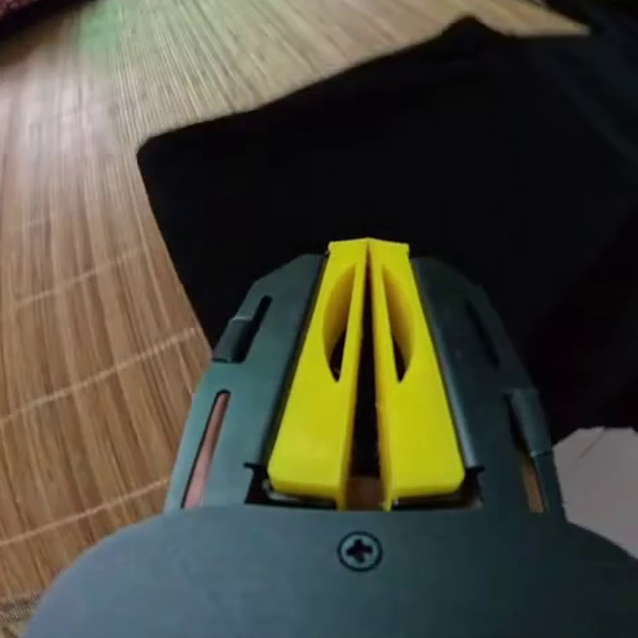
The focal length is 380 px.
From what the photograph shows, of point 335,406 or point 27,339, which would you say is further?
point 27,339

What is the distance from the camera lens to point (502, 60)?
30.1 centimetres

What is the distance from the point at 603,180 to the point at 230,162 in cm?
30.3

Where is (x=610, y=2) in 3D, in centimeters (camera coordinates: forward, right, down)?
(44.4, 57.9, -61.3)

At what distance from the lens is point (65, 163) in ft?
0.978

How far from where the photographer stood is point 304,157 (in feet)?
0.851

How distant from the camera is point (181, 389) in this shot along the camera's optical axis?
222mm

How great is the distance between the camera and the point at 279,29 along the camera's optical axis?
0.379 metres

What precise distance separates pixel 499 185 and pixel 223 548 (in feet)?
0.909

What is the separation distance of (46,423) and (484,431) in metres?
0.255

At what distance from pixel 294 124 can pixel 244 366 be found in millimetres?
242

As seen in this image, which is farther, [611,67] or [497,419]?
[611,67]

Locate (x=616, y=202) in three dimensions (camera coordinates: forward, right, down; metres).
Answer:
(0.241, 0.240, -0.086)

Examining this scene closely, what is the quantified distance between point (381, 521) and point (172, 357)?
0.201 m

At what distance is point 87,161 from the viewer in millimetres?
298

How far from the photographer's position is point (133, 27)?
39.6cm

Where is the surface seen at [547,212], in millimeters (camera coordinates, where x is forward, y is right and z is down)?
(239, 165, -73)

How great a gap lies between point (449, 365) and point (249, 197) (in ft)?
0.673

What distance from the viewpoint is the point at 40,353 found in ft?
0.754

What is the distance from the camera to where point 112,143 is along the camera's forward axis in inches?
12.02

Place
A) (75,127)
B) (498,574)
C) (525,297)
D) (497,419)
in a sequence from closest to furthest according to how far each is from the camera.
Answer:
1. (498,574)
2. (497,419)
3. (525,297)
4. (75,127)

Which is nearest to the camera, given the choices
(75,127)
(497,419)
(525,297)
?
(497,419)
